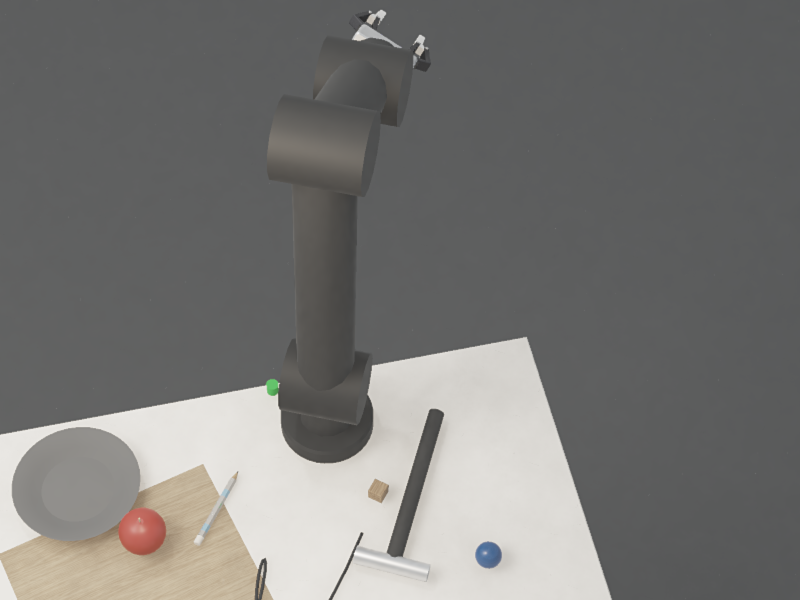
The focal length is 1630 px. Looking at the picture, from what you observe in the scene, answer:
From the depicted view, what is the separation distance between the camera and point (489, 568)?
2.367 metres

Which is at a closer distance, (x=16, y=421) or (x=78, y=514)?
(x=78, y=514)

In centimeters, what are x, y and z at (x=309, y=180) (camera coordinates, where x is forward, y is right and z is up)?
(198.3, -11.0, 14.6)

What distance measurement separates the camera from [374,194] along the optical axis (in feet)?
12.812

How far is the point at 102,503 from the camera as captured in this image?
7.960 feet

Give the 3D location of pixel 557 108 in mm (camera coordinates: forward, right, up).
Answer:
(4068, 394, 478)

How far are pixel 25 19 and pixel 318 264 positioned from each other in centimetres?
234.7

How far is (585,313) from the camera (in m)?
3.724

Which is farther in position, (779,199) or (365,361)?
(779,199)

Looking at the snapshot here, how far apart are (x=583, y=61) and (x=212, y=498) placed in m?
2.083

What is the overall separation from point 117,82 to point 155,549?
198.5cm

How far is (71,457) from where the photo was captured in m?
2.468

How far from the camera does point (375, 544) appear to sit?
2.402 meters

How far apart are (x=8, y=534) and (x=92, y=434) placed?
194 millimetres

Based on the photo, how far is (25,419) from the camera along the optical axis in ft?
11.619

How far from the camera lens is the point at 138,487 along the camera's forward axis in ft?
7.940

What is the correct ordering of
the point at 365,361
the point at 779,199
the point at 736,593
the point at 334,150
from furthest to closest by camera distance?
the point at 779,199, the point at 736,593, the point at 365,361, the point at 334,150
